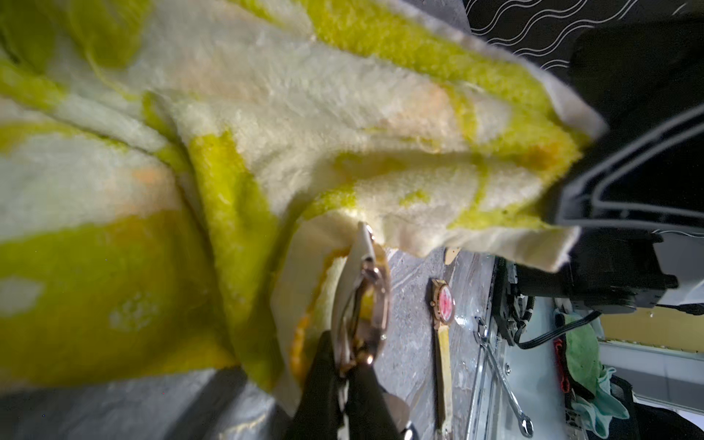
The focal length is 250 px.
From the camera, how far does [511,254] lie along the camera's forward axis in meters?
0.096

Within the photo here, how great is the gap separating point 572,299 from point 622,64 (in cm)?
32.9

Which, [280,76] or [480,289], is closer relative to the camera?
[280,76]

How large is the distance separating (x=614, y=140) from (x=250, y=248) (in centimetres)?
11.9

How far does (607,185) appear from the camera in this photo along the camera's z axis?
81 millimetres

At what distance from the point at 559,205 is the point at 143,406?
144 millimetres

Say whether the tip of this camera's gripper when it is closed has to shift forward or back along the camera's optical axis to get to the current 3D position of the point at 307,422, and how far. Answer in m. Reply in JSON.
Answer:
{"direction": "back", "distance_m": 0.038}

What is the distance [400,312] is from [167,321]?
0.145 metres

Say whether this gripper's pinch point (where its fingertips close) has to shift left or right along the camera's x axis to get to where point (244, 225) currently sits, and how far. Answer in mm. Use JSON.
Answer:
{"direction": "left", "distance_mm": 34}

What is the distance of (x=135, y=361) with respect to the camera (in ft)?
0.252

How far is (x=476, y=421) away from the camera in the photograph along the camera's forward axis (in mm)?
244

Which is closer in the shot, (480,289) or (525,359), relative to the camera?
(480,289)

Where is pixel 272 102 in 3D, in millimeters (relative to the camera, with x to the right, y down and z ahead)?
(-23, -30, 75)

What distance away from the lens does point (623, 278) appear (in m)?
0.278

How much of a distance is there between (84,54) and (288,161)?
0.185ft

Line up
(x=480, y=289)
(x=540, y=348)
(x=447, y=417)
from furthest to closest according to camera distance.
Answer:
(x=540, y=348) → (x=480, y=289) → (x=447, y=417)

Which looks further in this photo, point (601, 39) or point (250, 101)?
point (601, 39)

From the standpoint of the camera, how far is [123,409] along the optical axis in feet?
0.245

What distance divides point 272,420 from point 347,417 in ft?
0.198

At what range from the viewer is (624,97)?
0.082 meters

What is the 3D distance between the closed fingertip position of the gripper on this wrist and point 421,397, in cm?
13.3

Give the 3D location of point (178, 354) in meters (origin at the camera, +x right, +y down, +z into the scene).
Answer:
(-0.058, 0.047, 0.085)

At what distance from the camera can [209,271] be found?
0.091 metres

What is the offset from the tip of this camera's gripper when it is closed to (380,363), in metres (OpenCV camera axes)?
(0.022, 0.043, 0.062)

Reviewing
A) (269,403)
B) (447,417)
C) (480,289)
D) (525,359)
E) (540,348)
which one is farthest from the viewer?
(540,348)

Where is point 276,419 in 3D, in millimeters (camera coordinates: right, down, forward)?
(-31, 86, 107)

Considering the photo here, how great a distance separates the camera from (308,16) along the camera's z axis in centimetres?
6.8
